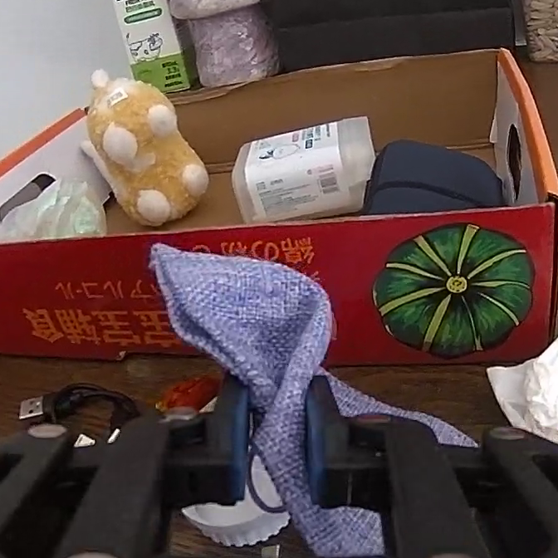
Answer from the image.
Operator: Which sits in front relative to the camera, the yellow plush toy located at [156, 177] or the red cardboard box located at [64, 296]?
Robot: I'd say the red cardboard box.
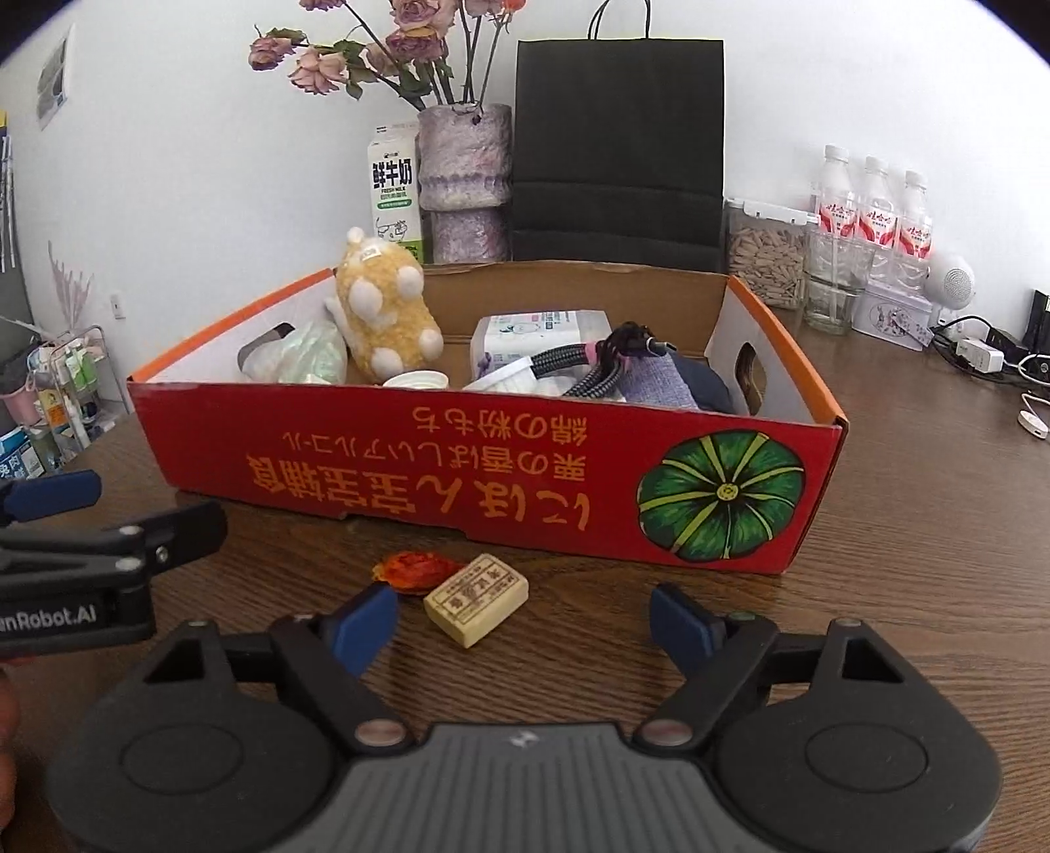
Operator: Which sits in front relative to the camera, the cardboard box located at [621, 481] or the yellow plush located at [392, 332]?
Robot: I'd say the cardboard box.
